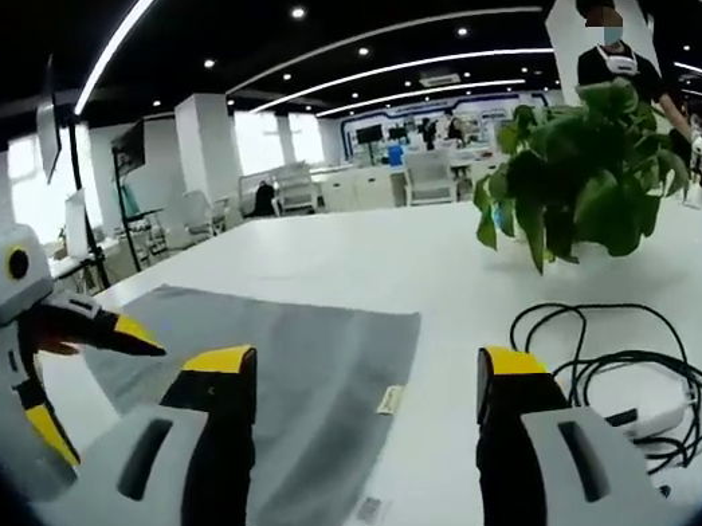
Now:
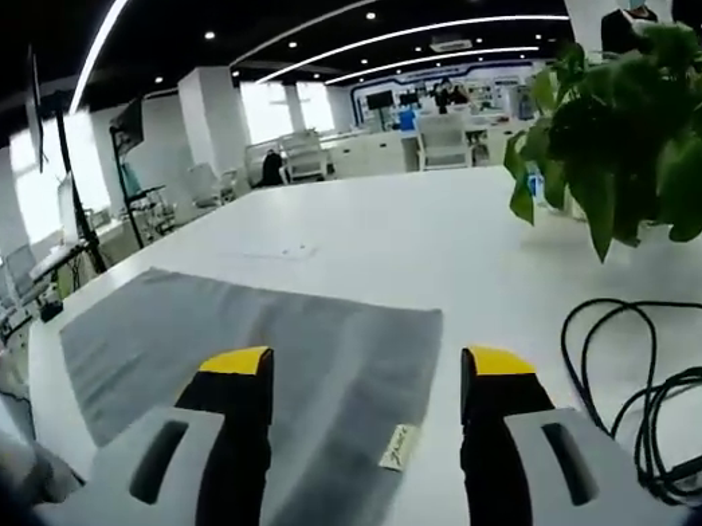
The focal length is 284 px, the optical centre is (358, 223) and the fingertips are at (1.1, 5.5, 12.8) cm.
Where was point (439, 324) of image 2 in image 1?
[418, 323]
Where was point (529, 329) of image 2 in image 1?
[488, 326]
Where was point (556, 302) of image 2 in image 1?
[510, 306]
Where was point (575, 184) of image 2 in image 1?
[521, 217]
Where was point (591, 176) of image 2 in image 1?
[532, 210]
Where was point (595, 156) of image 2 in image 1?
[539, 194]
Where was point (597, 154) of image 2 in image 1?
[541, 193]
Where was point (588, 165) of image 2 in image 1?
[534, 202]
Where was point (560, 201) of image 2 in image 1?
[511, 230]
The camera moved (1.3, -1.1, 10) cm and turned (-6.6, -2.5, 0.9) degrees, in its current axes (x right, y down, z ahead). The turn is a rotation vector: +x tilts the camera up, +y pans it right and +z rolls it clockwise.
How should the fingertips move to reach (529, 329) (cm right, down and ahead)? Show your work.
Same point in image 1: (488, 326)
Lens distortion: too large to triangulate
Depth by eye ≈ 22.9 cm
Right of the camera ≈ 16.9 cm
Down from the camera ≈ 10.5 cm
Offset = (right, down, depth) - fingertips = (16.9, 10.5, 22.9) - (1.1, 5.5, 12.8) = (15.8, 5.0, 10.1) cm
Would the fingertips close on that exact spot? no
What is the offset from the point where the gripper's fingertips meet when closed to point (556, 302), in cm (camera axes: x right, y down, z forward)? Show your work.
Same point in image 1: (510, 306)
Lens distortion: too large to triangulate
Depth by eye ≈ 24.8 cm
Right of the camera ≈ 21.8 cm
Down from the camera ≈ 8.8 cm
Offset = (right, down, depth) - fingertips = (21.8, 8.8, 24.8) - (1.1, 5.5, 12.8) = (20.7, 3.3, 12.0) cm
Would the fingertips close on that exact spot? no
